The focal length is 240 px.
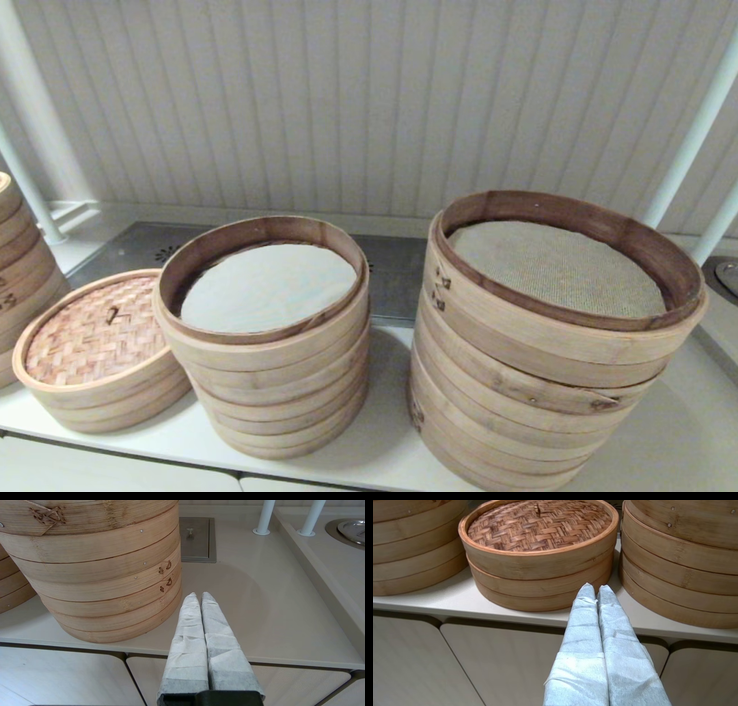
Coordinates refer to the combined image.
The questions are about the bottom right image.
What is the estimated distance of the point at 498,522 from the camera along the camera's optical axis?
412 mm

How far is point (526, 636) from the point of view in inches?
16.59

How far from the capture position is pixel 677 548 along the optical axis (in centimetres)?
28.3

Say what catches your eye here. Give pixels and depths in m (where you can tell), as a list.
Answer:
- bamboo steamer lid (539,523): 0.389 m
- shallow two-band steamer (540,586)

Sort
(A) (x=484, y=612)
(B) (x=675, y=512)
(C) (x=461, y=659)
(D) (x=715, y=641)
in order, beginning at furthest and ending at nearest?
(C) (x=461, y=659) > (A) (x=484, y=612) > (D) (x=715, y=641) > (B) (x=675, y=512)

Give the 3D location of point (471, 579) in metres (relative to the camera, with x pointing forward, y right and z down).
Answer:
(0.479, -0.165, -0.047)

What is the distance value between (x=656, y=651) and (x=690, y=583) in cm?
12.6

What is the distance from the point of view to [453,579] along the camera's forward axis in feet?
1.60

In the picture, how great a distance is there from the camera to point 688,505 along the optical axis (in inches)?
9.78

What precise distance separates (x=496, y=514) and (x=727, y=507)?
35.4 centimetres

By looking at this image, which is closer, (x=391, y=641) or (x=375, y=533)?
(x=375, y=533)

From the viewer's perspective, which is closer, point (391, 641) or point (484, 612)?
point (484, 612)

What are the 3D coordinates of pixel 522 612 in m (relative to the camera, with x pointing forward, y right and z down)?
(0.402, -0.056, 0.016)

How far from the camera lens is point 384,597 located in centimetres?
48.2

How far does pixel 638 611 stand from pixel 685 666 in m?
0.12

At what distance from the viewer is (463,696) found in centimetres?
67.9

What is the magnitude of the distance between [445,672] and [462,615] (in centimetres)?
24.9

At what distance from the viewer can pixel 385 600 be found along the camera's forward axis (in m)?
0.47
